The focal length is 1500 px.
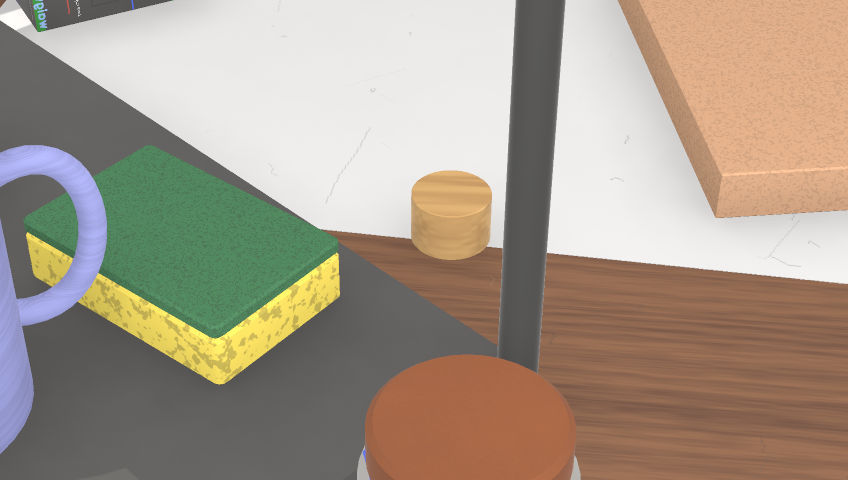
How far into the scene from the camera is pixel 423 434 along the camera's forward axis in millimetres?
389

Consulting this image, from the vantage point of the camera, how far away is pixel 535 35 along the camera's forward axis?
1.519 feet

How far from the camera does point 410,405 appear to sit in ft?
1.304

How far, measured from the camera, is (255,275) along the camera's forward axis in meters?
0.546

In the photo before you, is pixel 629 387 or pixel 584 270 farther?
pixel 584 270

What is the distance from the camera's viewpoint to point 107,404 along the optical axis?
0.533 m

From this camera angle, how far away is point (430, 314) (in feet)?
1.883

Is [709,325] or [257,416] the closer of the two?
[257,416]

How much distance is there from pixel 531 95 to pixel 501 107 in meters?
0.247

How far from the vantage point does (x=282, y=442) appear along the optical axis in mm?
519

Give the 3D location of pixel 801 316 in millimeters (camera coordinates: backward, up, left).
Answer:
(-601, -31, -151)

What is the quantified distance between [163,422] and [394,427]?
16.0 cm

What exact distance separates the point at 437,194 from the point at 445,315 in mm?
71

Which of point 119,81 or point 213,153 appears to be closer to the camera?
point 213,153

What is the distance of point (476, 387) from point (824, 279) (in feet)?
0.869

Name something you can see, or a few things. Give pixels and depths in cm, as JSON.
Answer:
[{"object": "cylinder", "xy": [451, 214], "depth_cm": 61.5}]

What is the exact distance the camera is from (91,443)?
1.698 ft

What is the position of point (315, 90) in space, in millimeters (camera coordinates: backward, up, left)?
(-733, 73, 53)
